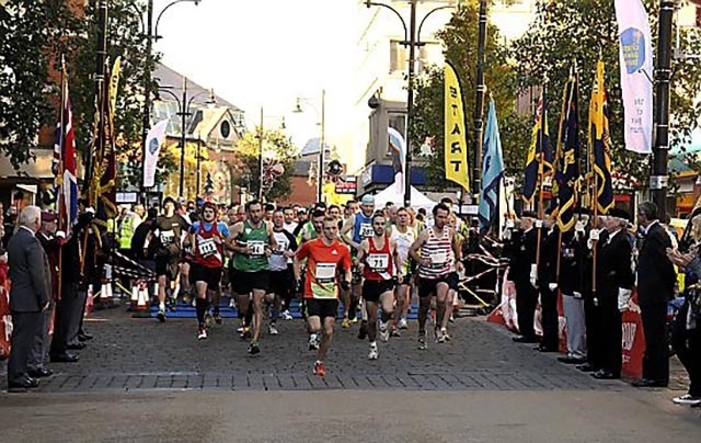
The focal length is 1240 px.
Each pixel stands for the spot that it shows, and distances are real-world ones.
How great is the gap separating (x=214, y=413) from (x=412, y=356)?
5.76 m

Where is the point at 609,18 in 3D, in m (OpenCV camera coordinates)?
(5.79, -4.54, 27.69)

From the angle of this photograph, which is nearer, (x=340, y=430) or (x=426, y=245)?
(x=340, y=430)

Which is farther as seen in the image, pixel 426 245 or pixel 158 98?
pixel 158 98

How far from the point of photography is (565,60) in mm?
28188

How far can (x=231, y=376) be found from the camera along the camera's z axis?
14.2 metres

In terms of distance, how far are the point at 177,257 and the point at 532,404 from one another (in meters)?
11.9

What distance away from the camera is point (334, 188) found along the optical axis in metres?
60.8

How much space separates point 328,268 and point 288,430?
4631 millimetres

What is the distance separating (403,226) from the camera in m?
19.5

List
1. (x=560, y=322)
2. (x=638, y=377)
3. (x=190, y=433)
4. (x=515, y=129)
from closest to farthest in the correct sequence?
(x=190, y=433) < (x=638, y=377) < (x=560, y=322) < (x=515, y=129)

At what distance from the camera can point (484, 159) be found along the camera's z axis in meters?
27.5

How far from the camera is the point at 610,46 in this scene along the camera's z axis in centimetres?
2789

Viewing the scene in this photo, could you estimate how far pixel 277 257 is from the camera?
1991 cm

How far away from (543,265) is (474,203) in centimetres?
1211

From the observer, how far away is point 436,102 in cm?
4122

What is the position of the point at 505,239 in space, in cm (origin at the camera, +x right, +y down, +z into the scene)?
(268, 31, 2145)

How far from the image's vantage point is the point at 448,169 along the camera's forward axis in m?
26.4

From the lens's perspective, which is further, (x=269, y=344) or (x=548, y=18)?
(x=548, y=18)

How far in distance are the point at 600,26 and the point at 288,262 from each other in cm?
1136

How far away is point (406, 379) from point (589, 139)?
14.9ft

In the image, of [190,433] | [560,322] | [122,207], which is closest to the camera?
[190,433]

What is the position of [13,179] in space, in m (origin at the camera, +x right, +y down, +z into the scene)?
(-9.31, -1.17, 34.25)
